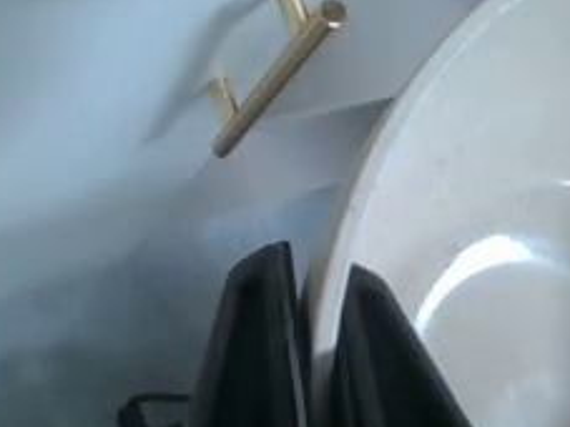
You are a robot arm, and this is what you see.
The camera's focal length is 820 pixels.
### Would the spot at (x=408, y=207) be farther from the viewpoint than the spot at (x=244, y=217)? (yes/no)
no

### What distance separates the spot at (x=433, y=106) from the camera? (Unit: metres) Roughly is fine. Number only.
0.14

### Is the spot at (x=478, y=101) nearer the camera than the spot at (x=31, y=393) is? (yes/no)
yes

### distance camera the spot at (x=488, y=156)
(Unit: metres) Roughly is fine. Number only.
0.17

